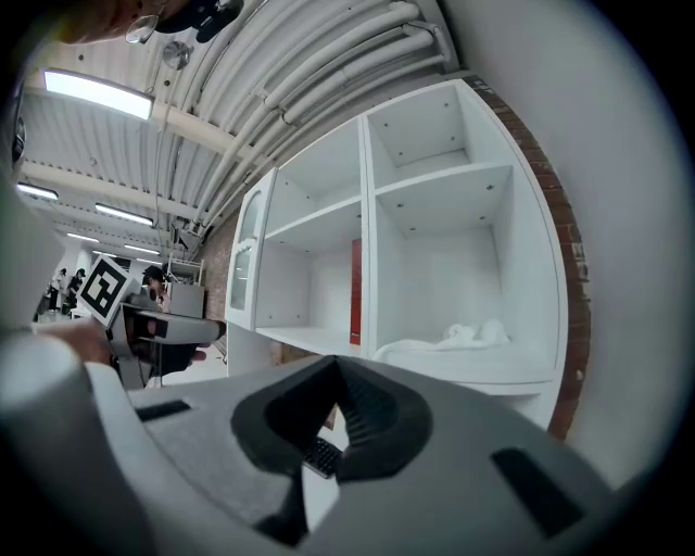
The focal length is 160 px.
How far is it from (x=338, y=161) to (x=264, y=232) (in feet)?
1.267

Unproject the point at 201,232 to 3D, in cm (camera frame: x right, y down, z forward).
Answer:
(-251.1, -78.5, 230.5)

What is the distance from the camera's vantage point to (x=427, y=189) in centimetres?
27.1

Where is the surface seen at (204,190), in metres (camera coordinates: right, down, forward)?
(-2.069, -1.292, 1.831)

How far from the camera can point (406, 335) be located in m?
0.431

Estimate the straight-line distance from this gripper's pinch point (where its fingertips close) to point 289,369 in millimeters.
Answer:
34

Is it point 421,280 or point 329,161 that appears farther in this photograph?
point 329,161

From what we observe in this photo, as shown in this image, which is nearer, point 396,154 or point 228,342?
point 396,154

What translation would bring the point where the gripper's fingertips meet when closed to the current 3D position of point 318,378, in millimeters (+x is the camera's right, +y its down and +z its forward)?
(-7, 4, -23)

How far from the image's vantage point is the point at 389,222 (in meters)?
0.360

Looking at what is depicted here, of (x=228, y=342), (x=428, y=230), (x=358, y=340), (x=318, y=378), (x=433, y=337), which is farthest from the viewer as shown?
(x=228, y=342)

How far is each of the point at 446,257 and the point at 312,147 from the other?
57.7cm

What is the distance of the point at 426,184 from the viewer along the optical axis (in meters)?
0.258

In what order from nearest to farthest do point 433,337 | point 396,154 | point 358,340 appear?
point 358,340, point 433,337, point 396,154

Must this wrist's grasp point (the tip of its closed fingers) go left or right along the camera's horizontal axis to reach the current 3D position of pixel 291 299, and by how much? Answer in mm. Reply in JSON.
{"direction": "left", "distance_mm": 198}

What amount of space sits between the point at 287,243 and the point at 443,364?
576 millimetres

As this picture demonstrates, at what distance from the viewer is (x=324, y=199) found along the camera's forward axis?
2.422 ft

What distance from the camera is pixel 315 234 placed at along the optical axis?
0.502 metres

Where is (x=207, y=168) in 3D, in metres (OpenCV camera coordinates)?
(-1.692, -1.352, 1.464)

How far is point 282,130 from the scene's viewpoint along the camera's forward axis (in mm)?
893

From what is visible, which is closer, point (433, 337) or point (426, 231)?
point (433, 337)

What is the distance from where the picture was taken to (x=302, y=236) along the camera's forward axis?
51.5 cm

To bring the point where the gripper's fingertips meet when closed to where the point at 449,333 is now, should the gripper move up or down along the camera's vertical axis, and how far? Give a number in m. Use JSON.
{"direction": "down", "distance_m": 0.067}

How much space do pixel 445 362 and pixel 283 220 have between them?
662mm

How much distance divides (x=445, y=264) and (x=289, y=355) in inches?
32.54

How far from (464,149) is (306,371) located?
73.2 centimetres

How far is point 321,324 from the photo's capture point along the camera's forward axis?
0.636 metres
